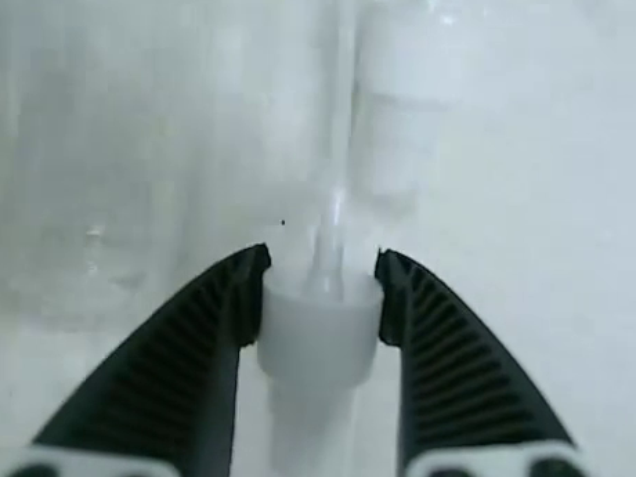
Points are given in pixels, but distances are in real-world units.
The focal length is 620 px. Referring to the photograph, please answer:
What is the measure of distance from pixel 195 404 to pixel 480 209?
0.084 meters

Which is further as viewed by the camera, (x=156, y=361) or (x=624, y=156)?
(x=624, y=156)

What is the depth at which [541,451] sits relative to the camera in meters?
0.081

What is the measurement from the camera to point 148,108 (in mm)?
143

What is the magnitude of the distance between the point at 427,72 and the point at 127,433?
93mm

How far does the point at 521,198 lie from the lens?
0.146m

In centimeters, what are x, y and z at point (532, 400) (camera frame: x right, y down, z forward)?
(3.2, 2.4, 9.3)

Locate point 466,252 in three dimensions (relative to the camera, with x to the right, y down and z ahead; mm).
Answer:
(37, 3, 153)

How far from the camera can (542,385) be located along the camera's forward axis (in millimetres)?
168

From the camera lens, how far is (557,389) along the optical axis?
0.168 meters

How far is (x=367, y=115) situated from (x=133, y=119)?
0.054 meters

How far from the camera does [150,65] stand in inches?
5.47

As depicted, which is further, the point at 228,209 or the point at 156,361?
the point at 228,209

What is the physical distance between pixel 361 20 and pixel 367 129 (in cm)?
2.4

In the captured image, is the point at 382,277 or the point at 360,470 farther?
the point at 360,470

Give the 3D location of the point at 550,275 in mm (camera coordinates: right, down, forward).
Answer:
(58, 9, 154)

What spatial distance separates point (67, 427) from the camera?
0.088 meters

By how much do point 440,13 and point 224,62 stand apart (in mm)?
48

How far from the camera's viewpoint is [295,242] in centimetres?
15.3

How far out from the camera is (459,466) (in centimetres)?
7.8

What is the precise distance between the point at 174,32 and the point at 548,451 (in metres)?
0.109
